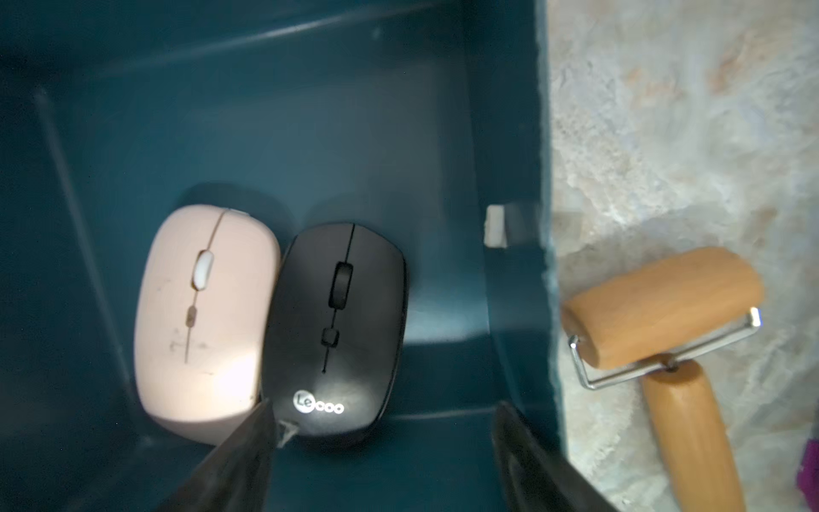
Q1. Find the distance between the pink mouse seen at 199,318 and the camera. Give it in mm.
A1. Around 120 millimetres.

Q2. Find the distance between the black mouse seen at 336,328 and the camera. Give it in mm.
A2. Around 118 millimetres.

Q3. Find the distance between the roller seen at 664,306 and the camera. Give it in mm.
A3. Around 106 millimetres.

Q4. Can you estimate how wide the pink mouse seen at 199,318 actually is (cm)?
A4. Around 5.7 centimetres.

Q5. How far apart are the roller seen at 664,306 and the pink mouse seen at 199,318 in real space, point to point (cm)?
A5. Around 18.3 centimetres.

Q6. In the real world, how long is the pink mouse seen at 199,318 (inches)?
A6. Around 4.0 inches.

